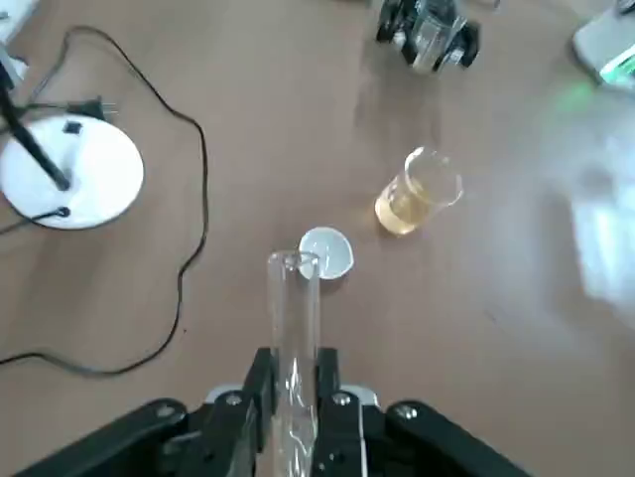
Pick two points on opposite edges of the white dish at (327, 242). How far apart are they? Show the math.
Real size ≈ 6.8 cm
Edge pixels: (311, 229), (345, 273)
Apparent size = √((345 - 311)² + (273 - 229)²) = 56 px
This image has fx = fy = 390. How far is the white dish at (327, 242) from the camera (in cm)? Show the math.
Distance = focal length · real size / apparent size = 390 · 6.8 / 56 = 47.4 cm
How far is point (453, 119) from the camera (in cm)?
65.6
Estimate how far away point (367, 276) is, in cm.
49.9
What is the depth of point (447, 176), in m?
0.476
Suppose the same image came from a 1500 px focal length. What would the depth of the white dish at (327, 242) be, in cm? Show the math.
Distance = focal length · real size / apparent size = 1500 · 6.8 / 56 = 182.1 cm
